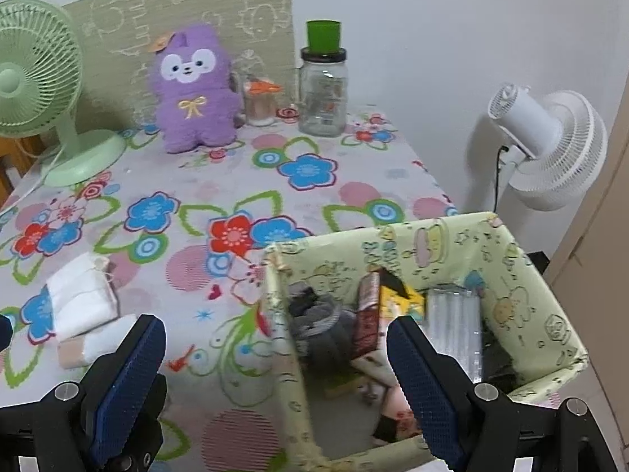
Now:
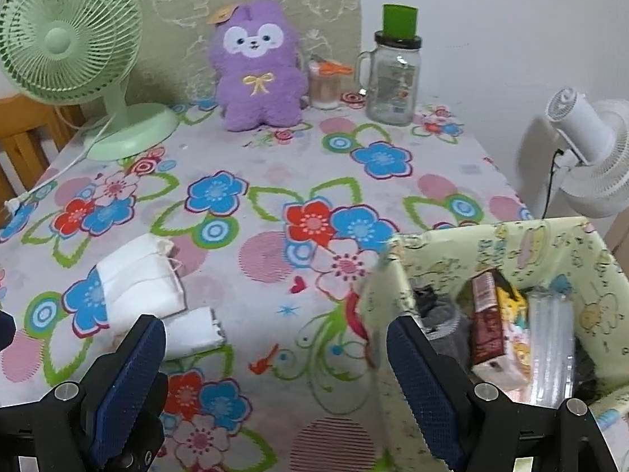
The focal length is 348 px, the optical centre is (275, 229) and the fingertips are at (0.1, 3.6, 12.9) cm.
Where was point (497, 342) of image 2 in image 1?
[372, 338]
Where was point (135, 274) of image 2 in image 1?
[75, 288]
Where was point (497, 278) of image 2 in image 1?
[385, 277]
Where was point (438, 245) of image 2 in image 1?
[317, 249]
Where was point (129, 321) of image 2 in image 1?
[71, 328]
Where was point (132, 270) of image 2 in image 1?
[73, 284]
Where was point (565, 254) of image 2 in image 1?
[476, 250]
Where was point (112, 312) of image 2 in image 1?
[57, 322]
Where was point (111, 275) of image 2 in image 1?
[57, 289]
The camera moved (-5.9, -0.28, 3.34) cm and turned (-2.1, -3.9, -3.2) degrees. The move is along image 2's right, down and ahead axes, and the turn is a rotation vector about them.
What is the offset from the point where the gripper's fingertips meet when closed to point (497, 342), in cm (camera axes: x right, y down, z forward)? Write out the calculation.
Same point in image 1: (372, 338)
Lens distortion: too large to triangulate
Depth by eye ≈ 16.2 cm
Right of the camera ≈ 12.8 cm
Down from the camera ≈ 6.5 cm
Offset = (right, down, depth) − fingertips = (12.8, 6.5, 16.2) − (0.1, 3.6, 12.9) = (12.7, 2.9, 3.3) cm
Between the fingers? no
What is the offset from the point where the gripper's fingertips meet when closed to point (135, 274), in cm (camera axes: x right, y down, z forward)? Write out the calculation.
Same point in image 1: (75, 288)
Lens distortion: too large to triangulate
Depth by eye ≈ 28.8 cm
Right of the camera ≈ -12.3 cm
Down from the camera ≈ 4.0 cm
Offset = (right, down, depth) − fingertips = (-12.3, 4.0, 28.8) − (0.1, 3.6, 12.9) = (-12.4, 0.4, 15.9) cm
Between the fingers? no
